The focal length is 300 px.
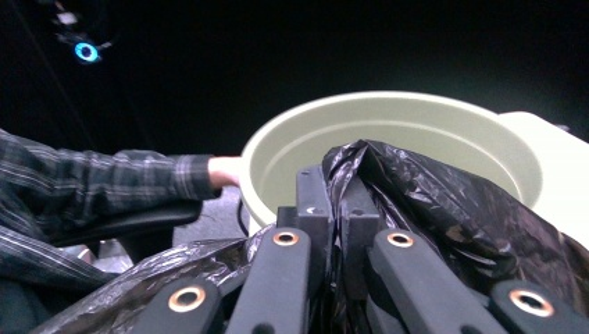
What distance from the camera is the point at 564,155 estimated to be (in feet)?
1.67

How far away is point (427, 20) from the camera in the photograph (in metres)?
1.05

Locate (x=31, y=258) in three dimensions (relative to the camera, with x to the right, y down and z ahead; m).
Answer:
(-0.276, 0.096, 0.315)

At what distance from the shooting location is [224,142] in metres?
1.29

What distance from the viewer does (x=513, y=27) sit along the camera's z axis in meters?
1.09

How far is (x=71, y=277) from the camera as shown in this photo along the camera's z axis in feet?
1.16

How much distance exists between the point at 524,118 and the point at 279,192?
609 mm

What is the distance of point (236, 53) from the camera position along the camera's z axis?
1086 mm

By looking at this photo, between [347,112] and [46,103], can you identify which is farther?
[46,103]

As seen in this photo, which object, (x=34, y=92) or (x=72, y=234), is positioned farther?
(x=34, y=92)

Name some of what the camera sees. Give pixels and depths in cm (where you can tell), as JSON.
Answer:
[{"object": "crinkled bag", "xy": [429, 202]}, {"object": "plaid sleeve", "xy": [97, 184], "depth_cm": 44.8}]

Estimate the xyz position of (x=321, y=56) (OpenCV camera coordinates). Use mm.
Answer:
(101, -404, 1105)

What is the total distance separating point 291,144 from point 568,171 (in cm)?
47.3

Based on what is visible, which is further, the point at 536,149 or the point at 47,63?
the point at 47,63

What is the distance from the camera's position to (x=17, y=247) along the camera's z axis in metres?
0.30

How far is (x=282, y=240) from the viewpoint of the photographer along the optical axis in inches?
2.78

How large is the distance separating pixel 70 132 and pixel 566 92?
1.93 meters

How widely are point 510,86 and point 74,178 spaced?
57.98 inches
